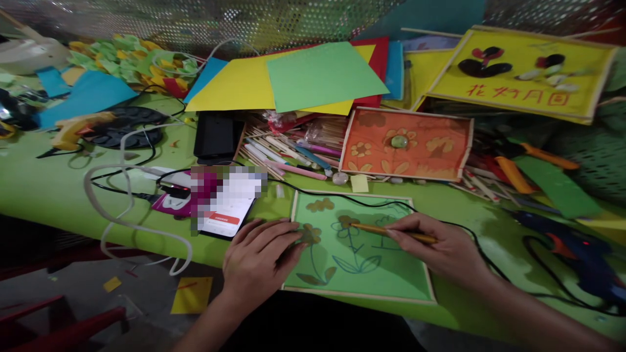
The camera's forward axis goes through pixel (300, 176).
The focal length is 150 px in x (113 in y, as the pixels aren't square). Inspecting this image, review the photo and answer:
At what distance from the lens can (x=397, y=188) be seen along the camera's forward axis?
0.283 meters

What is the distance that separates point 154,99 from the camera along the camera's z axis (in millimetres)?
406

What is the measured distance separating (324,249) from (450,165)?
11.37 inches

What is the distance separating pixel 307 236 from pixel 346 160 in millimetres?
184

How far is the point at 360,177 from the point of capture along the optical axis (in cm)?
27.8

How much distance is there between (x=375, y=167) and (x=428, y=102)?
0.640 ft

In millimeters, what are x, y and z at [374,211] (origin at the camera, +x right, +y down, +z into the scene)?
(124, 79, 259)

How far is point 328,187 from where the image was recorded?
280 millimetres

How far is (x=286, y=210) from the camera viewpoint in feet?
0.858

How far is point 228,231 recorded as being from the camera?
23.7 centimetres

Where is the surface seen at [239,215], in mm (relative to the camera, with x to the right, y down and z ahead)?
(-97, 84, 248)

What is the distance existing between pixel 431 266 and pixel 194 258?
315mm

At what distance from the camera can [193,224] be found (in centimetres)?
22.8

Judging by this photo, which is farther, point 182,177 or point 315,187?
point 315,187

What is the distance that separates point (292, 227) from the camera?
0.752ft

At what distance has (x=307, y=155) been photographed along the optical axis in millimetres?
298

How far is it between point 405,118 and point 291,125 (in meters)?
0.203

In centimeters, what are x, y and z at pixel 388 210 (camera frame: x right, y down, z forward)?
(14.9, 7.7, 26.2)

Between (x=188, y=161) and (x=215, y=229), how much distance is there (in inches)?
7.46
